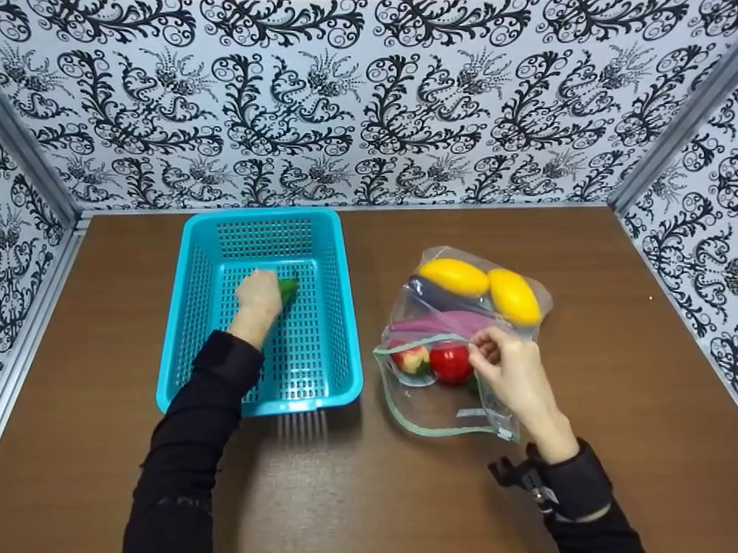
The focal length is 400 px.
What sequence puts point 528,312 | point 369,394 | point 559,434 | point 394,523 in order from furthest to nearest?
point 528,312, point 369,394, point 394,523, point 559,434

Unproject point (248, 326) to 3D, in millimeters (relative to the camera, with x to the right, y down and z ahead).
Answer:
(-145, 61, 473)

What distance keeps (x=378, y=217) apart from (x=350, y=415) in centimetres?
46.5

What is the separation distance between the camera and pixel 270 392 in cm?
60.4

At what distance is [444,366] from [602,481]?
0.240 meters

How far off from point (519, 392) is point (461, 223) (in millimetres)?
527

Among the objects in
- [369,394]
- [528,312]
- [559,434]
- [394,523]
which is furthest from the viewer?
[528,312]

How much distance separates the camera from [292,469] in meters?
0.545

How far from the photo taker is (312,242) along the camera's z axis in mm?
727

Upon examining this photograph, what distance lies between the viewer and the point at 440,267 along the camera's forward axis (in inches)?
28.59

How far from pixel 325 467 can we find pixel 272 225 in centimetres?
40.2

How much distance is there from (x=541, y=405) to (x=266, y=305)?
329 mm

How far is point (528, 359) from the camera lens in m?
0.450

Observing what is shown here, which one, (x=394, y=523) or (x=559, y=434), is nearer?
(x=559, y=434)

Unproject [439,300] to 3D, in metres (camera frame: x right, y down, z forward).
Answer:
(0.115, 0.040, 0.686)

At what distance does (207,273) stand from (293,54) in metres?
0.379

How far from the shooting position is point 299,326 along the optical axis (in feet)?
2.202

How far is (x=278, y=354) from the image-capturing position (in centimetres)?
64.0

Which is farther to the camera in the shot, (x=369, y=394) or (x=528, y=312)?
(x=528, y=312)

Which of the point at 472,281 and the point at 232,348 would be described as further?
the point at 472,281

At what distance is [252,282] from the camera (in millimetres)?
530

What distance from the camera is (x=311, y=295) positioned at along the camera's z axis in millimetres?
710

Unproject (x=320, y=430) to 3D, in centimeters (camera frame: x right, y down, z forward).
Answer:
(-7.1, 22.4, 58.4)
